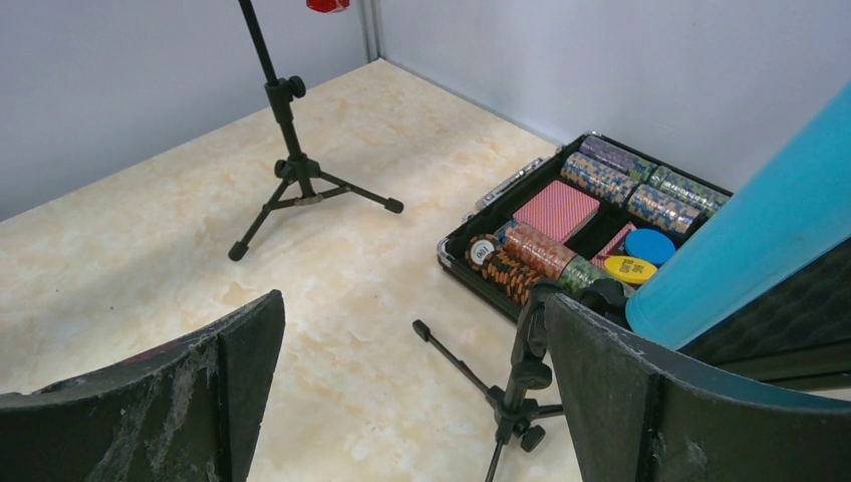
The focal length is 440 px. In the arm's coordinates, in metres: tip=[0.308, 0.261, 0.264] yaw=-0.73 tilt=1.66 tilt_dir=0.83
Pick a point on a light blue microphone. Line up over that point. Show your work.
Light blue microphone: at (753, 251)
Where the gripper would land: below the picture
Offset right in the picture ≈ 0.118 m
Offset up in the picture ≈ 0.012 m
Picture right, in the arm's axes = (cos(yaw), sin(yaw)) = (cos(-0.73), sin(-0.73)) = (0.745, -0.667)
Picture up, in the arm's axes = (-sin(yaw), cos(yaw)) = (0.667, 0.745)
Move = offset right · picture right + offset up · picture up = 0.118 · (0.745, -0.667) + 0.012 · (0.667, 0.745) = (0.096, -0.070) m
Target = tip + move = (0.308, 0.261) + (0.096, -0.070) = (0.404, 0.191) m
Length of the move = √(0.096² + (-0.070)²) = 0.119 m
Lined up before moving (within 0.02 m)? 0.119 ≥ 0.02, so no
